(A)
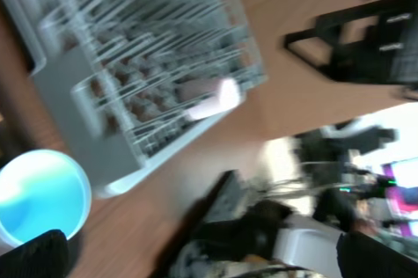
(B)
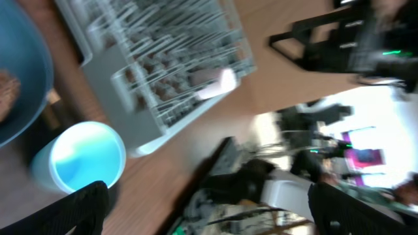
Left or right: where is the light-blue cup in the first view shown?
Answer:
left
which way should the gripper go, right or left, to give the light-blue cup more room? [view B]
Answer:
right
